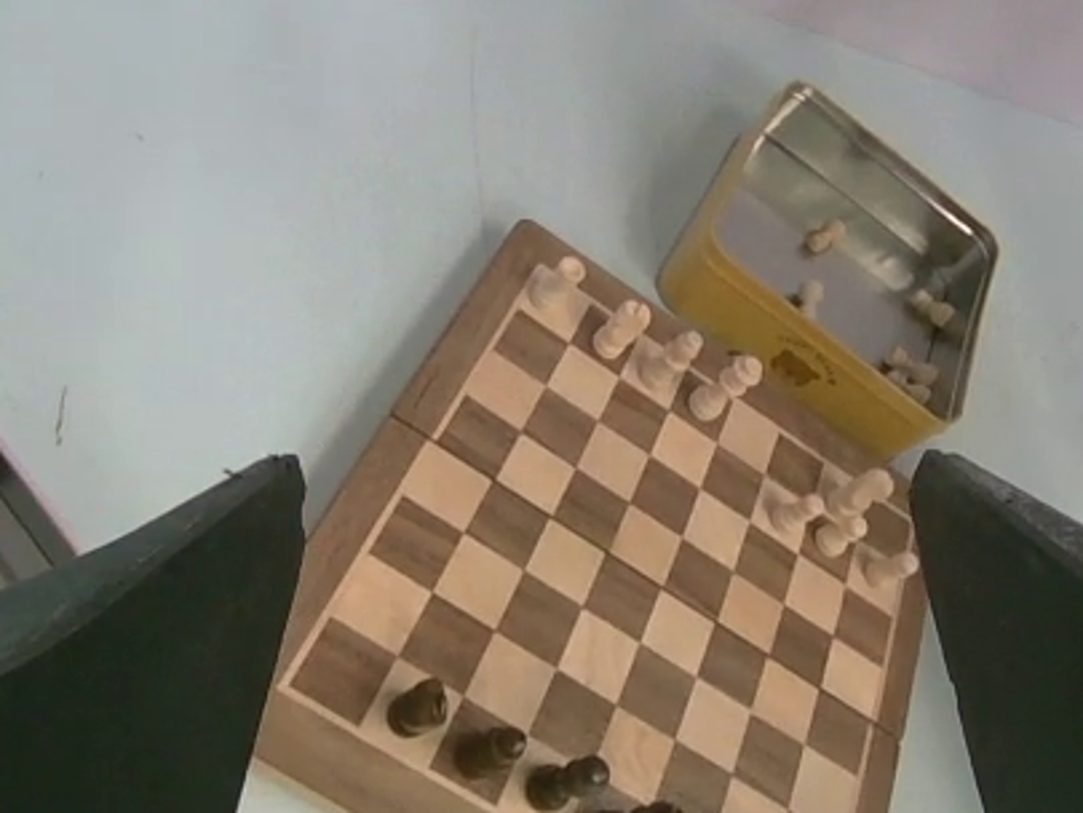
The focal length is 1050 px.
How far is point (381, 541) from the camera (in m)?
0.42
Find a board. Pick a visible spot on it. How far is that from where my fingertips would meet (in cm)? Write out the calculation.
Where the fingertips would meet: at (605, 453), depth ≈ 14.9 cm
Board: at (541, 541), depth ≈ 45.7 cm
Ahead = object depth − fingertip depth = 45.7 − 14.9 = 30.8 cm
Right of the fingertips ≈ -3.2 cm
Down from the fingertips ≈ 7.5 cm
Distance = √(ahead² + right² + down²) = √(30.8² + (-3.2)² + 7.5²) = 31.9 cm
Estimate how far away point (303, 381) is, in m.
0.47
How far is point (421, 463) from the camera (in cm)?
44.7
